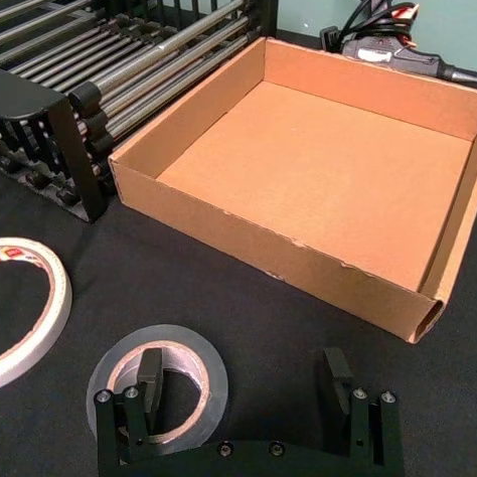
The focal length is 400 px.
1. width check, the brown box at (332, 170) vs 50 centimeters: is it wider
no
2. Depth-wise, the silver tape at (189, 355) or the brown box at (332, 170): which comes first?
the silver tape
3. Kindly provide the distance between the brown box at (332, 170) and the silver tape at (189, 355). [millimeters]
~177 millimeters
